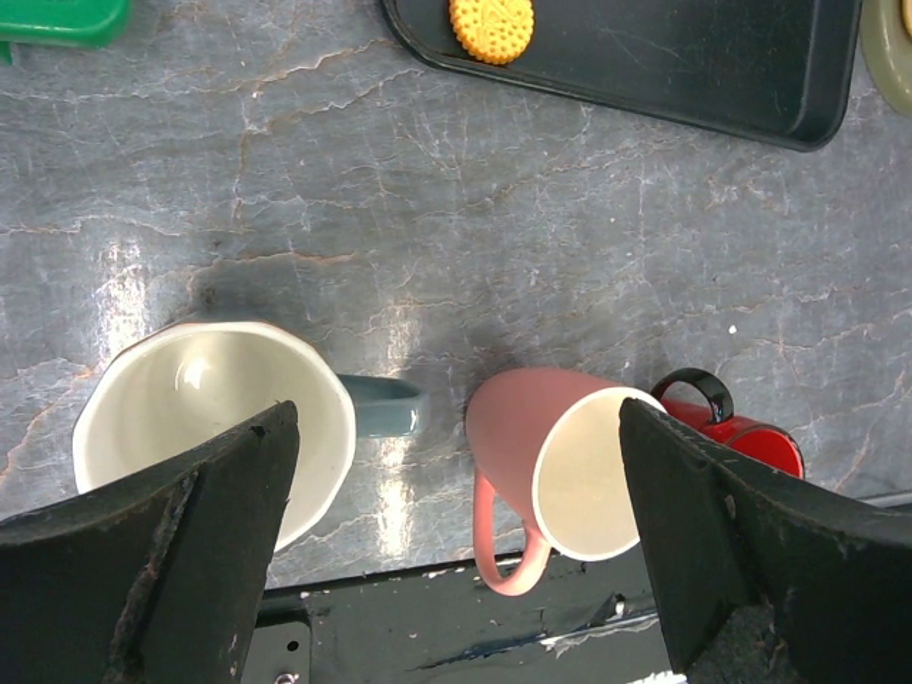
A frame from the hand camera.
L/R of the pink mug near (556,478) w.r.t. gripper = right
end effector to the pink mug near (556,478) axial = 5.4cm
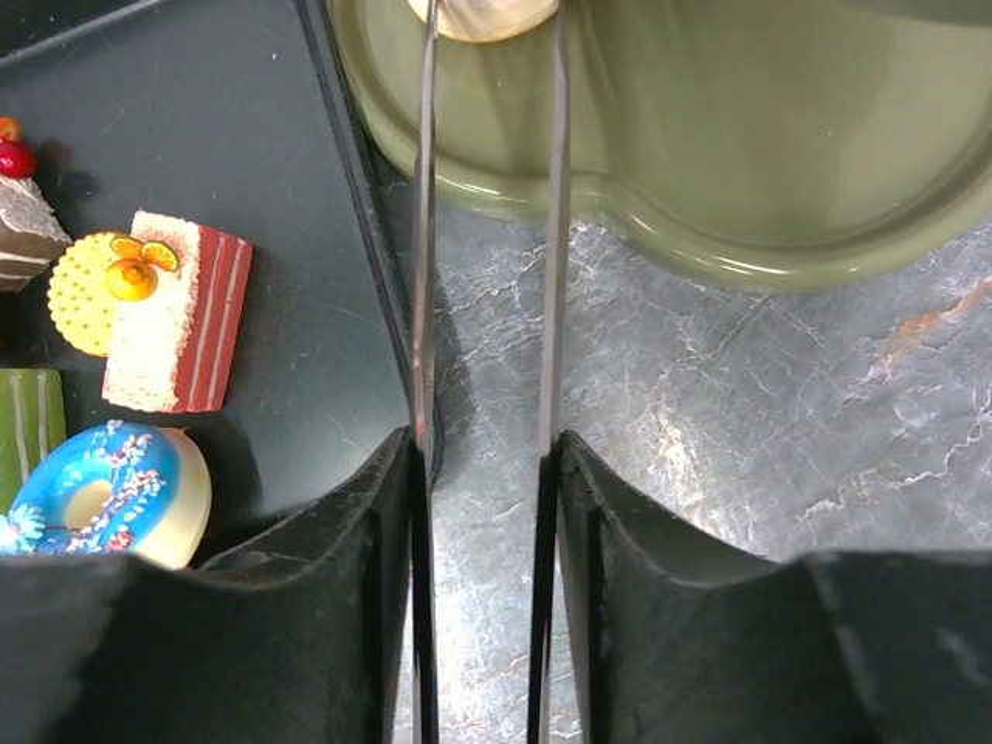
L/R of the blue doughnut near (95,496) w.r.t. gripper = left
end effector to the blue doughnut near (95,496) axial = 2.1cm
